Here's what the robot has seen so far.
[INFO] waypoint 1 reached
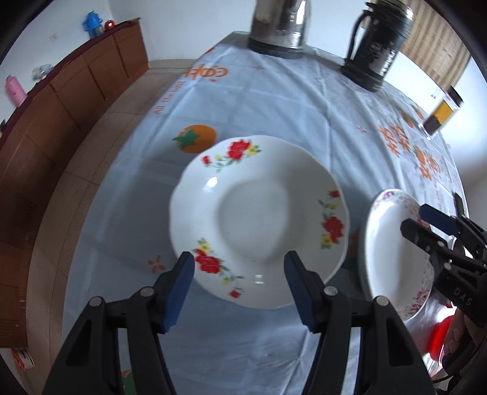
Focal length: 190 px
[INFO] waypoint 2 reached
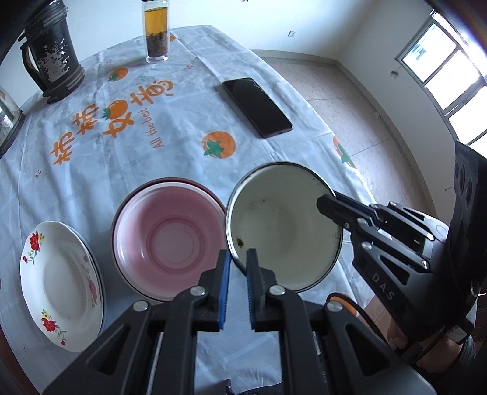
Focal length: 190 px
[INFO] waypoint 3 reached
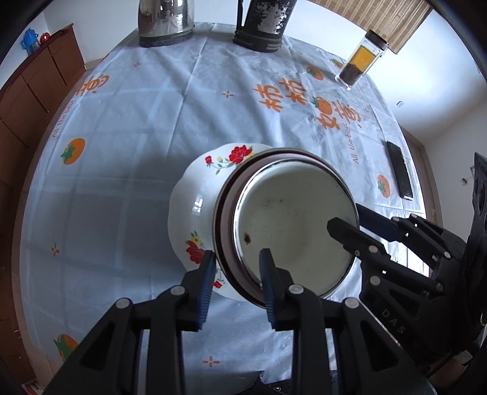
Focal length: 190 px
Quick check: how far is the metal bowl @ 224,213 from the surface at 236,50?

~45.9 cm

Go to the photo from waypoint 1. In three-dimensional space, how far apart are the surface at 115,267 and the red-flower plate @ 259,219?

~17.0 cm

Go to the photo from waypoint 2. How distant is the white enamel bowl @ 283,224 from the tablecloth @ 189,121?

~23.0 cm

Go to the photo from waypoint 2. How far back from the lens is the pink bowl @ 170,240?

~21.2 cm

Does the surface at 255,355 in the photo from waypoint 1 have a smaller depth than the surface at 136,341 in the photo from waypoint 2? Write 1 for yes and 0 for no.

0

